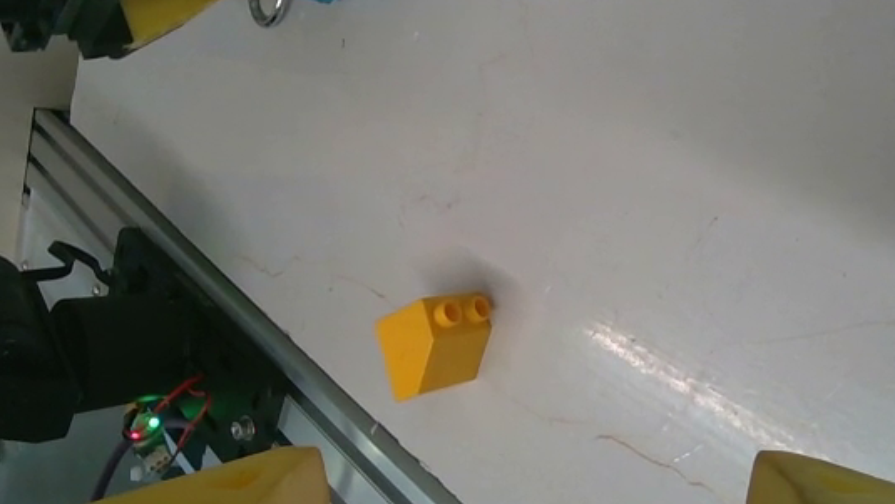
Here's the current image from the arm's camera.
Question: Does the yellow lego lie on the left-hand or right-hand side of the gripper?
Answer: Left, as far as I can tell.

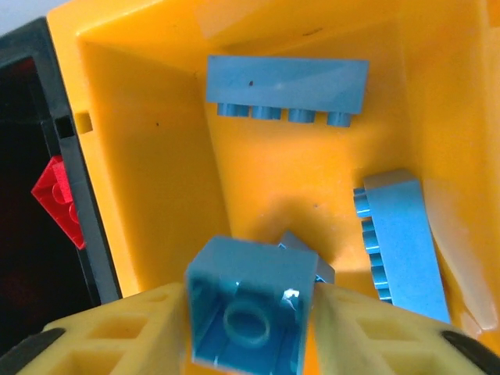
Question: Does the yellow-orange container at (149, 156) lie on the left-hand or right-hand side of the gripper?
Answer: Left, as far as I can tell.

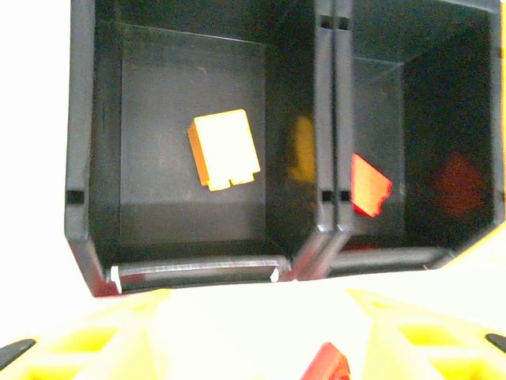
Question: Does the yellow-orange brick at (226, 149) lie on the left-hand or right-hand side of the gripper?
Answer: Left, as far as I can tell.

